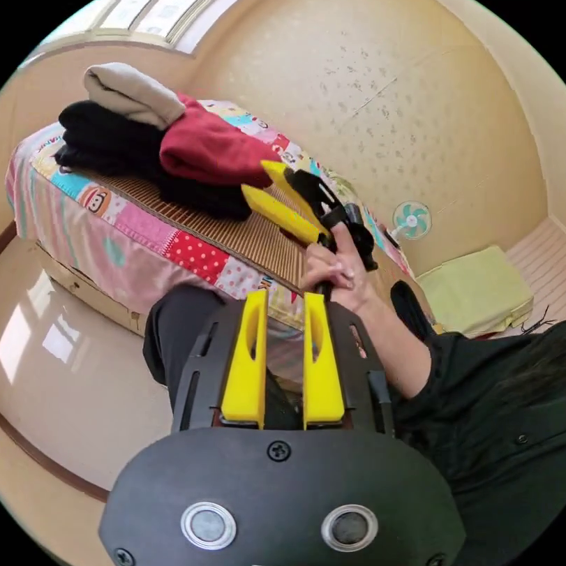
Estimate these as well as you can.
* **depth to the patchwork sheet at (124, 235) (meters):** 0.29
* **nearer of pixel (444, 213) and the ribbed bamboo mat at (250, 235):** ribbed bamboo mat at (250, 235)
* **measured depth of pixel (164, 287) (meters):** 0.37
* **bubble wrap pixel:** No bubble wrap in view
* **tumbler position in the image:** Not in this picture
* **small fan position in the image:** (411, 220)
